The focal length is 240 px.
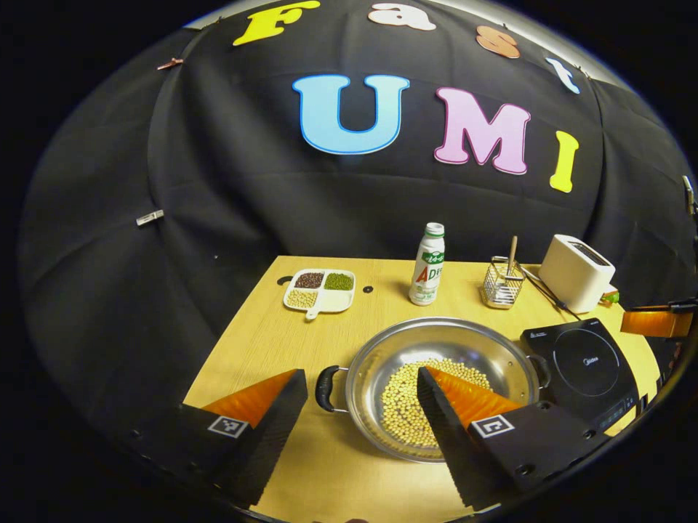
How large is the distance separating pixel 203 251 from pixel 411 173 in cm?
75.5

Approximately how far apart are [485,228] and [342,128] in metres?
0.612

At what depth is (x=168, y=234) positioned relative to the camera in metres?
0.630

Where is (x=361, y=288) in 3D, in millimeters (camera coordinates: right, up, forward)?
(31, -74, 570)

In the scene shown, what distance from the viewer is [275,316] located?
1.547ft

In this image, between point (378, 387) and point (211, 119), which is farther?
point (211, 119)

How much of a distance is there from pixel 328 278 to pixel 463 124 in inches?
26.91

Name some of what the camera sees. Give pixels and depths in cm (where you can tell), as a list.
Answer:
- white toaster (576,272)
- divided seed dish (320,288): 53.2 cm
- steel pot (438,343): 34.6 cm
- white bottle (427,265): 44.8 cm
- black induction cooktop (587,359)
- utensil (515,249)

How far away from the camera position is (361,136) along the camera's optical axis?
589mm

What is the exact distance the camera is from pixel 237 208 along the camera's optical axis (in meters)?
0.678

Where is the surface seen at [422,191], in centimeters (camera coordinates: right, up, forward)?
(23.0, 25.3, 67.7)

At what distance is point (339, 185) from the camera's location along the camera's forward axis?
2.207ft

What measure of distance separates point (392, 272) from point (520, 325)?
376 mm

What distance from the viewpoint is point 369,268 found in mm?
656

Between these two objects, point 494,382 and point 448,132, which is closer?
point 494,382

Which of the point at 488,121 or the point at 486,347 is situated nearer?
the point at 486,347

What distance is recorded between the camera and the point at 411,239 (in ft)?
2.499

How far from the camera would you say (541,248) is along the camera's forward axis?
2.478 feet
